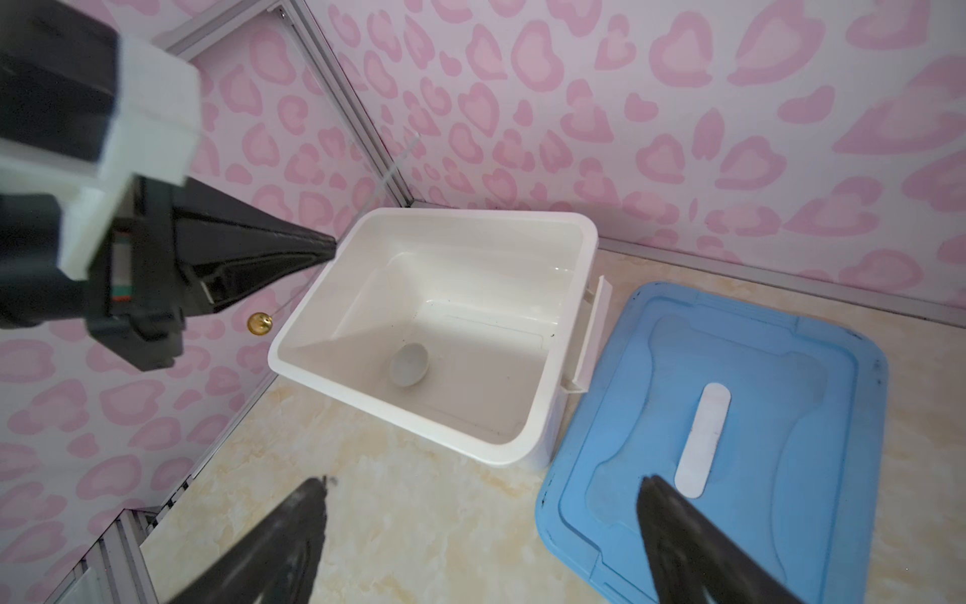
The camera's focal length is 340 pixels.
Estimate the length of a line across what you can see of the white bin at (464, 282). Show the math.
True size ≈ 23.1 cm
Opposite edges: (403, 427), (496, 211)
Size in pixels = sqrt((496 - 403)^2 + (427 - 211)^2) = 235 px
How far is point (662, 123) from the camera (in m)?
0.38
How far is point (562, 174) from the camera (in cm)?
51.2
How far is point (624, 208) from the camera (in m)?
0.50
